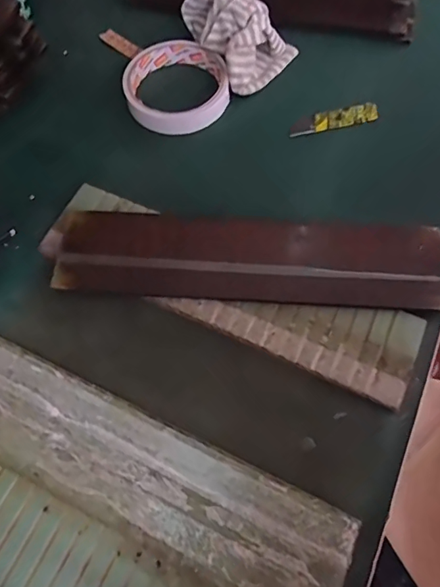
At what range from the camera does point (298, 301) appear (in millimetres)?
318

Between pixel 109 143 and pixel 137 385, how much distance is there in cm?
20.5

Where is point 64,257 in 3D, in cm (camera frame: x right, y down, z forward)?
(-10.9, -2.5, 32.8)

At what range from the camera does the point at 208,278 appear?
0.323 m

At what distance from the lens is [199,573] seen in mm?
256

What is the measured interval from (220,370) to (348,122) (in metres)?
0.234

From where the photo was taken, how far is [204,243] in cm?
33.1

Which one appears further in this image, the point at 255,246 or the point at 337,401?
the point at 255,246

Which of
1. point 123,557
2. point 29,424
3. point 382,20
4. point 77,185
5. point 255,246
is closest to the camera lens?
point 123,557

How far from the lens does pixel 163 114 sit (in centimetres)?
37.9

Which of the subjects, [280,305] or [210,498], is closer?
[210,498]

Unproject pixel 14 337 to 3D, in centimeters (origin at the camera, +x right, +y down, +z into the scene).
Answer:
(-13.9, 2.9, 31.6)

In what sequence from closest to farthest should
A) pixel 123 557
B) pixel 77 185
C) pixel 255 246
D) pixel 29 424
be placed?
pixel 123 557
pixel 29 424
pixel 255 246
pixel 77 185

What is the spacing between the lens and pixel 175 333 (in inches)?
12.47

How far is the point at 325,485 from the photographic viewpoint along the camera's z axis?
277 mm

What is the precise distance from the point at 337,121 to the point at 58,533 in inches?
14.13

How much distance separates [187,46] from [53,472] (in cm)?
35.4

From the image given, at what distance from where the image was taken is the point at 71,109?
40.5cm

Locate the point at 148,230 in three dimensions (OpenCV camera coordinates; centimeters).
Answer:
(-5.1, -4.5, 33.7)

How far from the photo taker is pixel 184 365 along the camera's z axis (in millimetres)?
308

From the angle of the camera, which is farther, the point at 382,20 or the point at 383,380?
the point at 382,20

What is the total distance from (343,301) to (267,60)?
24.0 cm

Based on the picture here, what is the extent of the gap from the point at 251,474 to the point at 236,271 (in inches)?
5.15
